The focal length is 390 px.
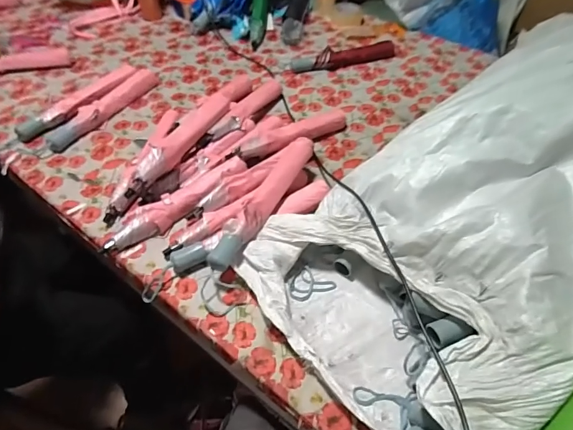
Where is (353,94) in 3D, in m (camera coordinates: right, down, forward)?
(0.185, -0.333, 1.069)

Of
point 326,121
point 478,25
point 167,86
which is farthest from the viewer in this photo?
point 478,25

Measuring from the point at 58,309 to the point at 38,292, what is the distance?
0.061 meters

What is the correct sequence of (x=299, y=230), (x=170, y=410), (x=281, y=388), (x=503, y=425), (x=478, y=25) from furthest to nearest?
(x=478, y=25) → (x=170, y=410) → (x=299, y=230) → (x=281, y=388) → (x=503, y=425)

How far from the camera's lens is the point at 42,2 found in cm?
131.8

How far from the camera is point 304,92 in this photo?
3.477ft

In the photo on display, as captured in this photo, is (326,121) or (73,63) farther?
(73,63)

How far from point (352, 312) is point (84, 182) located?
0.605 metres

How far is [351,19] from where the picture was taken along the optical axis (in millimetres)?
1319

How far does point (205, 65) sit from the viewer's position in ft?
3.711

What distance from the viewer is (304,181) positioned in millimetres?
809

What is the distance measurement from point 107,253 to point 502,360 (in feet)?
2.116

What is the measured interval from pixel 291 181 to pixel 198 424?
2.759 ft

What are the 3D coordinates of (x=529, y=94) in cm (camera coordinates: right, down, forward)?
(40.7, -20.2, 64.8)

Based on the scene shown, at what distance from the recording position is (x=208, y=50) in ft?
3.897

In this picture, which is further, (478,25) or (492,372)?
(478,25)

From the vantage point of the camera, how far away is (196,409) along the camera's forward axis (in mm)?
1169

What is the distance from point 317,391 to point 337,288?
176 mm

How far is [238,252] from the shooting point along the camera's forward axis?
0.661 metres

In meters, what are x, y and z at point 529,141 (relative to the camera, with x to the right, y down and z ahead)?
(0.396, -0.120, 0.630)

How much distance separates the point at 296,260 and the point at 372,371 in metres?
0.211

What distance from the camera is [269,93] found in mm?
1017

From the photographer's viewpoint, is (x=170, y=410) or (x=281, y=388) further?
(x=170, y=410)
